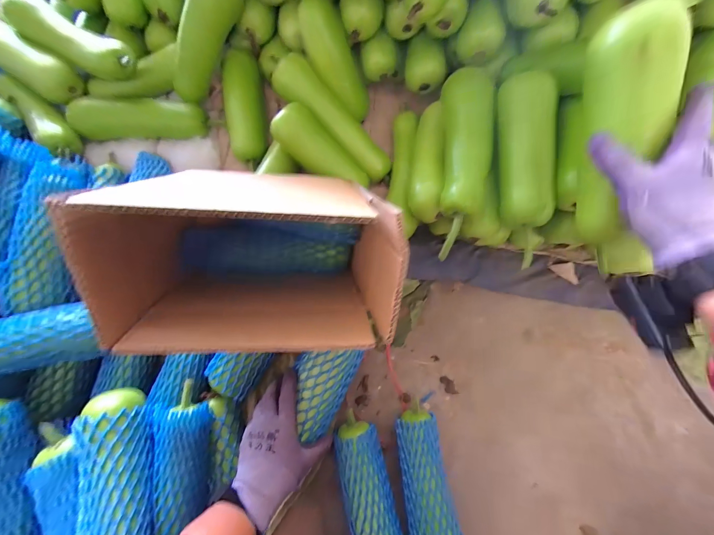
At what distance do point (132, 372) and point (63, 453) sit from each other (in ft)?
0.367

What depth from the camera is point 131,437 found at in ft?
1.248

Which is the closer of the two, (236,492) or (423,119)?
(236,492)

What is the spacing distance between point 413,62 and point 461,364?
0.512m

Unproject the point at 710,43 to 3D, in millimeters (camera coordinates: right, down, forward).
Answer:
(510, -324, 442)

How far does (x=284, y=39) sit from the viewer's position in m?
0.518

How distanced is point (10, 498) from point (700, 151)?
2.624 ft

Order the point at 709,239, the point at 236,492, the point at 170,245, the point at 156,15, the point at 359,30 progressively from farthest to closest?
1. the point at 156,15
2. the point at 359,30
3. the point at 170,245
4. the point at 236,492
5. the point at 709,239

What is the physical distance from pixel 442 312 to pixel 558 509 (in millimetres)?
345

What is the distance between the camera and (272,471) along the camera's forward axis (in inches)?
14.47

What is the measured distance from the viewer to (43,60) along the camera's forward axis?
1.779ft

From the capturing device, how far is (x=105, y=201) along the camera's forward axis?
10.89 inches

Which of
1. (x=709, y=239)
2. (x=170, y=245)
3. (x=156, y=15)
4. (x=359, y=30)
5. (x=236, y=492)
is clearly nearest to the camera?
(x=709, y=239)

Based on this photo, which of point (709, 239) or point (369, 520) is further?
point (369, 520)

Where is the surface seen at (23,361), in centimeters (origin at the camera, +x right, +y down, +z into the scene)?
(-46.3, 13.0, 42.5)

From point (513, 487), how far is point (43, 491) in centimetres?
63.8

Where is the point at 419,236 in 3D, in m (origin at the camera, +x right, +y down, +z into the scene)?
(0.107, -0.052, 0.522)

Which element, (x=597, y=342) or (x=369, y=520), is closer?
(x=369, y=520)

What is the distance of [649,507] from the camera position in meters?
0.482

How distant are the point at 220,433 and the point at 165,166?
0.441 meters

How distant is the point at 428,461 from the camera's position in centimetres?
43.5

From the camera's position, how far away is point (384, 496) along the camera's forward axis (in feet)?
1.416

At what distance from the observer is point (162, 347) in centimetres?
33.9
